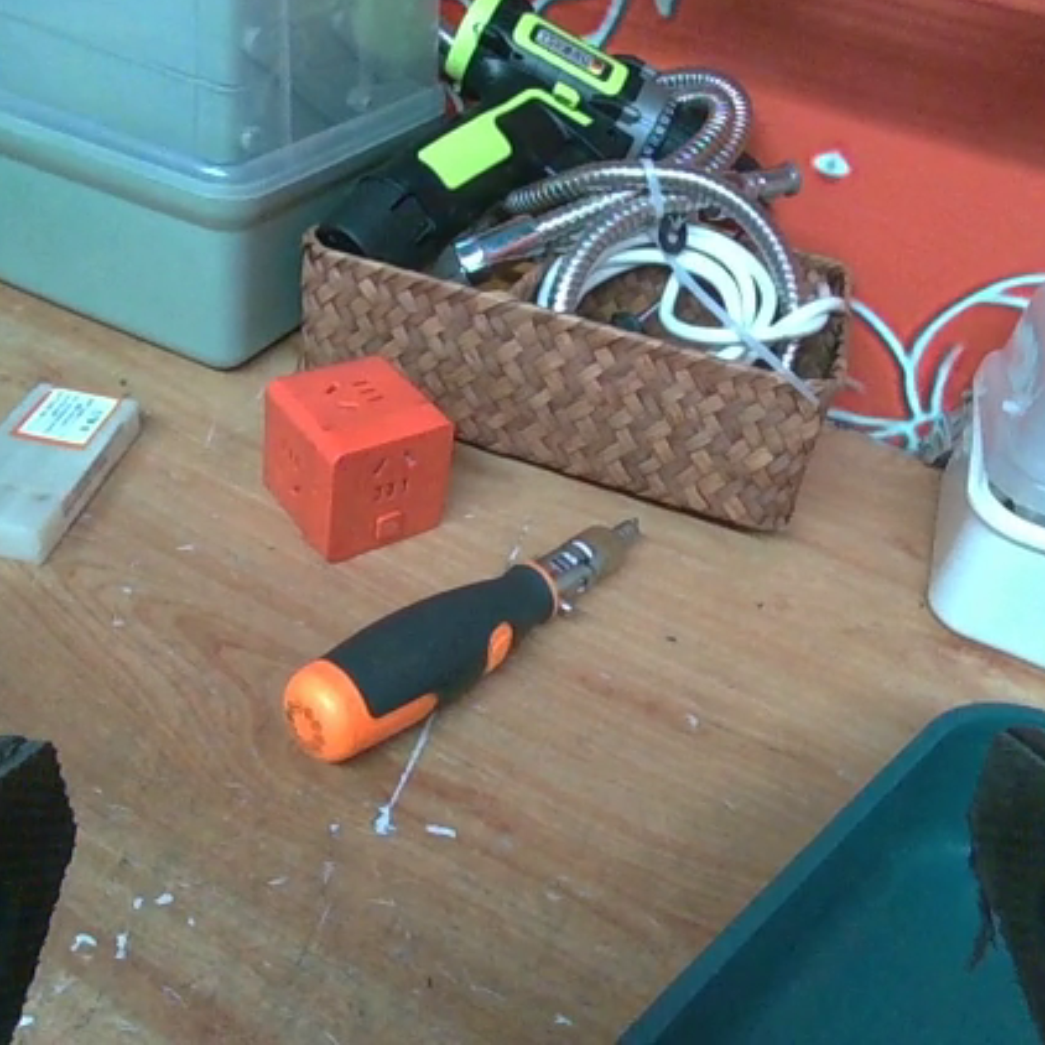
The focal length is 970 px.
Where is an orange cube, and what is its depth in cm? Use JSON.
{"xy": [355, 439], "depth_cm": 38.3}
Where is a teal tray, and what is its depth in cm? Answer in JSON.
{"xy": [855, 944], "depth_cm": 30.3}
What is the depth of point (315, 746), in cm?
31.2
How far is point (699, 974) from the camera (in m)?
0.223
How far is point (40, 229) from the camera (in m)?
0.493
